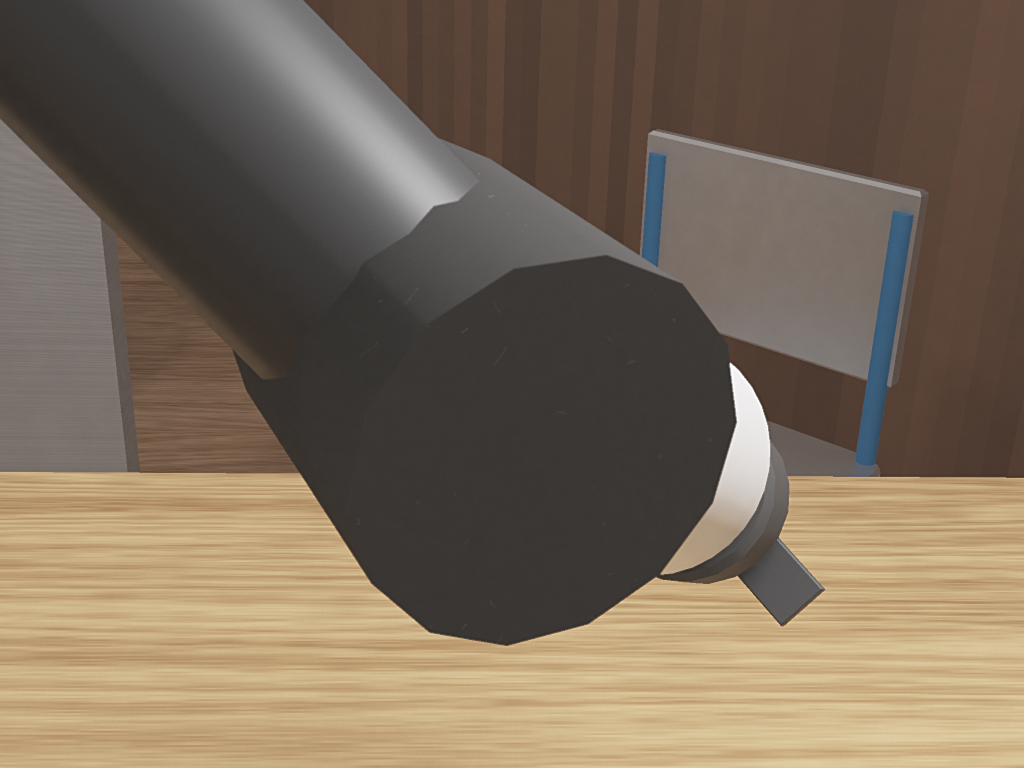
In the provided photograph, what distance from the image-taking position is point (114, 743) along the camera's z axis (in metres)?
0.67

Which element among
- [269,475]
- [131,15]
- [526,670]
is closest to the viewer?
[131,15]

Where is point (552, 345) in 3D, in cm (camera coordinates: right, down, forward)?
(0.7, -0.7, 23.0)

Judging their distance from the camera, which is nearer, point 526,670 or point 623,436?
point 623,436

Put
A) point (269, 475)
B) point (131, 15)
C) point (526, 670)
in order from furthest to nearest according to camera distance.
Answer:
point (269, 475)
point (526, 670)
point (131, 15)

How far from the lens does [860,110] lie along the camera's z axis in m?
2.56

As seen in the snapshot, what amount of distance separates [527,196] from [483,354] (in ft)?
0.16

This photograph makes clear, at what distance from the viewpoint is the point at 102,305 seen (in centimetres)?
189.4

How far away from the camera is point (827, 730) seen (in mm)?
695

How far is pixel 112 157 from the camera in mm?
246

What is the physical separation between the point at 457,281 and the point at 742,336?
1767 mm

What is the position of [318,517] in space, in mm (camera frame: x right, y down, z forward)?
(-124, 85, 872)

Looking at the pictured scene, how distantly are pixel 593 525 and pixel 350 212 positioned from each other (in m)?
0.07

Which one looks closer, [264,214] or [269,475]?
[264,214]

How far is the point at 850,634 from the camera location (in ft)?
2.53

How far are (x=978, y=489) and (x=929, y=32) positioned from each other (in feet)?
5.61

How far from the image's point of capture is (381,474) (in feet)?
0.74

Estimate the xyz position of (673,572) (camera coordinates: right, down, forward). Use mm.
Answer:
(47, 55, 396)

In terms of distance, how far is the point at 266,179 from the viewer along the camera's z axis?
0.24 meters

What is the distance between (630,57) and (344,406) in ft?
8.99

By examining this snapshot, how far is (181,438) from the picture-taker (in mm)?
2876

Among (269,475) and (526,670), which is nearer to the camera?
(526,670)

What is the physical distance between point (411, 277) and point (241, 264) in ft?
0.11
